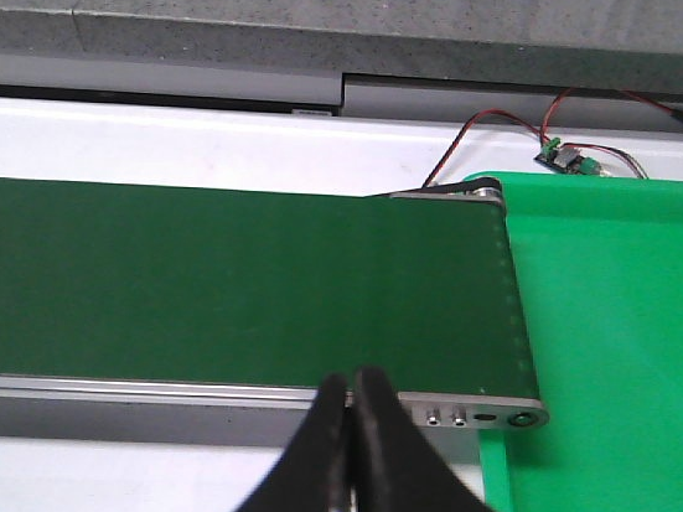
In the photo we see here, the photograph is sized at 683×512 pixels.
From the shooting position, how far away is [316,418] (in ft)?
0.303

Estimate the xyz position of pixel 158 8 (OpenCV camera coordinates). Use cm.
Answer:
(-15.3, -20.8, 51.5)

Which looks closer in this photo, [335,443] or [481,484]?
[335,443]

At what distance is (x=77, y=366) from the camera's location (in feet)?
1.046

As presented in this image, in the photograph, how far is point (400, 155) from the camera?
1.801 ft

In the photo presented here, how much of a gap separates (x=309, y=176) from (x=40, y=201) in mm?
212

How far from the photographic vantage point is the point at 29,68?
562 mm

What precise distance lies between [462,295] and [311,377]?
10.4 centimetres

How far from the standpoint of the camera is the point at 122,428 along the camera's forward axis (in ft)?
1.148

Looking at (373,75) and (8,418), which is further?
(373,75)

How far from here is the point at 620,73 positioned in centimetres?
51.6

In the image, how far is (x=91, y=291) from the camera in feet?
1.152

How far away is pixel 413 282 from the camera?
0.365 metres

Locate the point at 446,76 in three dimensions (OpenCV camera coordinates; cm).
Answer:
(9.1, -15.5, 52.8)

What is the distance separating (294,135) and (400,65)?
11.5cm

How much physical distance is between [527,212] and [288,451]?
44.5 cm

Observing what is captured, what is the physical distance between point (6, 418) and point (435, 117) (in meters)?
0.427

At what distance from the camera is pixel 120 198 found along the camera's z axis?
401mm

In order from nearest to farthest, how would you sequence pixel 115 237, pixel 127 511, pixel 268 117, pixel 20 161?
pixel 127 511 < pixel 115 237 < pixel 20 161 < pixel 268 117

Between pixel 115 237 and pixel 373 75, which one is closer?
pixel 115 237

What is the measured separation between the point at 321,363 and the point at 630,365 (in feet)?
0.710

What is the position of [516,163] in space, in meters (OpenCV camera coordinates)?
(0.156, -0.083, 0.544)

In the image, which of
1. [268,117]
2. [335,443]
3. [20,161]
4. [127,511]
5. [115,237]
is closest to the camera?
[335,443]
